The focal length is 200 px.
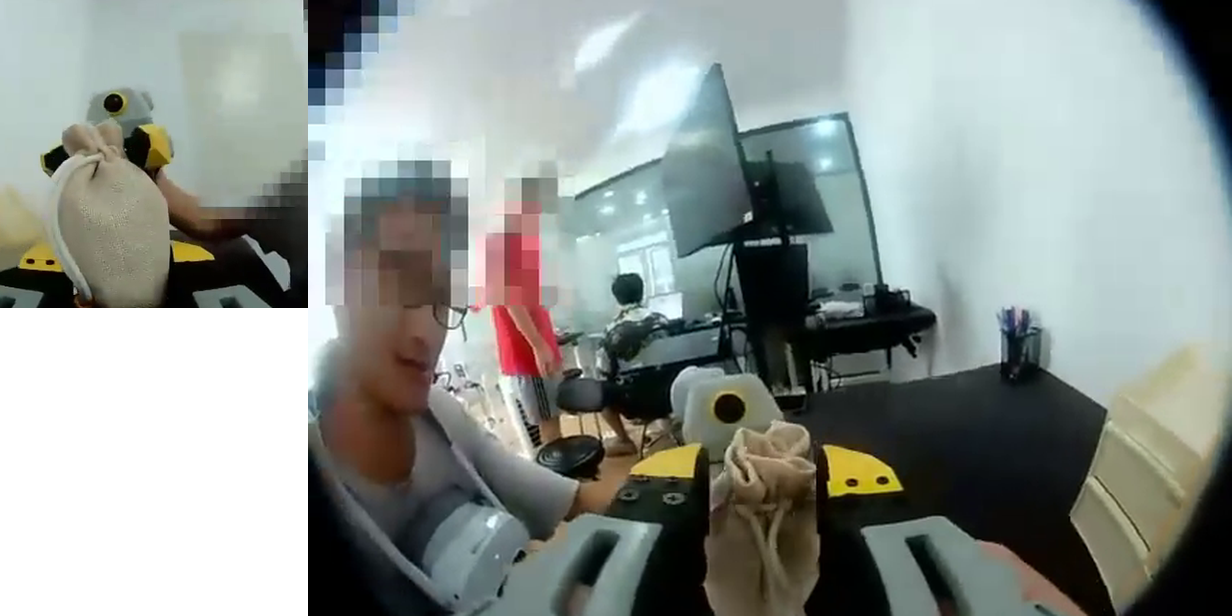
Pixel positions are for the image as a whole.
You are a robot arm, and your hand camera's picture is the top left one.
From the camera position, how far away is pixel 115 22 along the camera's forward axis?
91.1cm

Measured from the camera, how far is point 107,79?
0.873 meters

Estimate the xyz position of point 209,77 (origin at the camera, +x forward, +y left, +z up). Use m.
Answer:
(0.769, -0.241, 0.314)

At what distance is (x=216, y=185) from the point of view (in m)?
0.717

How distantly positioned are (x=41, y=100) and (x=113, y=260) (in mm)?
733

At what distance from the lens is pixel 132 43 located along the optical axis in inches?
34.24

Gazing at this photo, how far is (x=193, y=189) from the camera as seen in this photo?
0.734 metres

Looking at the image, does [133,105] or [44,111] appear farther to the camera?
[44,111]

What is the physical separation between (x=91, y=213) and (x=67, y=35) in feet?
3.244

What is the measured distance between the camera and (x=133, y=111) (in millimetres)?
219

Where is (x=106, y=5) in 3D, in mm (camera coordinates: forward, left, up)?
(949, 241, 918)

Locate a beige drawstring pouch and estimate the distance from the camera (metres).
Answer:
(114, 246), 0.071 metres

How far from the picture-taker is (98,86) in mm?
877

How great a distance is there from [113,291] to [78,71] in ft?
3.232

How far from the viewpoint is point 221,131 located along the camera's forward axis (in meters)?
0.735

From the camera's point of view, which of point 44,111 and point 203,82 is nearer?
point 44,111

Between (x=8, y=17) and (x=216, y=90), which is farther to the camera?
(x=216, y=90)

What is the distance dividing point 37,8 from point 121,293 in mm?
935
